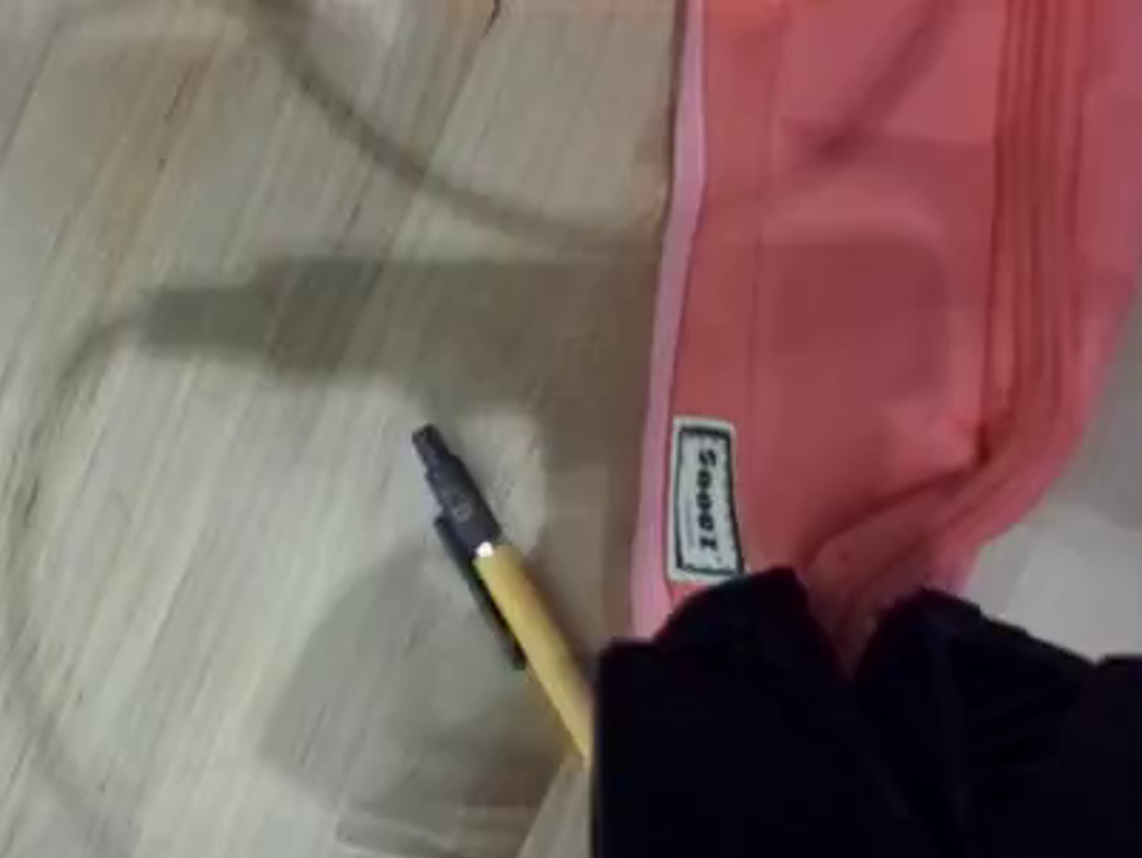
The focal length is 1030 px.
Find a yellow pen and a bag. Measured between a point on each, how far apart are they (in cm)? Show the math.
Yellow pen: pixel (512, 600), depth: about 25.4 cm
Bag: pixel (896, 259), depth: about 20.4 cm
Difference in the image plane: about 10.6 cm
Depth difference = 25.4 - 20.4 = 5.0 cm
Straight-line distance = sqrt(difference in the image plane^2 + depth difference^2) = sqrt(10.6^2 + 5.0^2) = 11.7 cm
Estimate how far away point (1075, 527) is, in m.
0.272
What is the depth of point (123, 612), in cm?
25.6
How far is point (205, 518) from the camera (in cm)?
25.6
